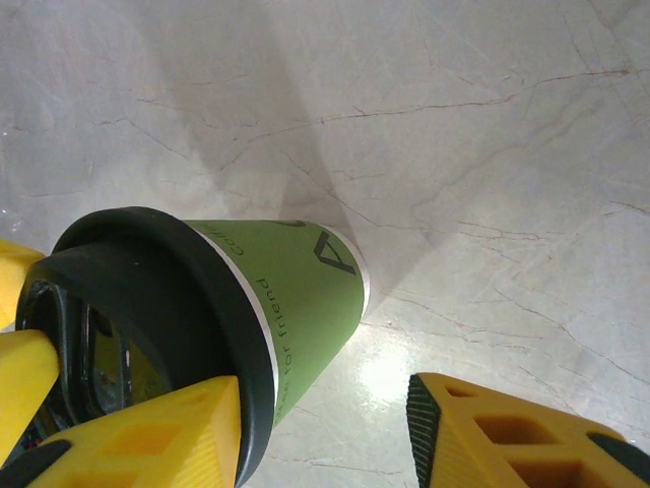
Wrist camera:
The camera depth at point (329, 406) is 21.5cm.
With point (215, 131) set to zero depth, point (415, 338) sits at -3.9cm.
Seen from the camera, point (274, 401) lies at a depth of 9.6cm.
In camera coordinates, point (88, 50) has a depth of 26.5cm.
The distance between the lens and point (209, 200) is 23.4cm.
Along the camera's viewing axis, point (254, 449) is 9.0cm out.
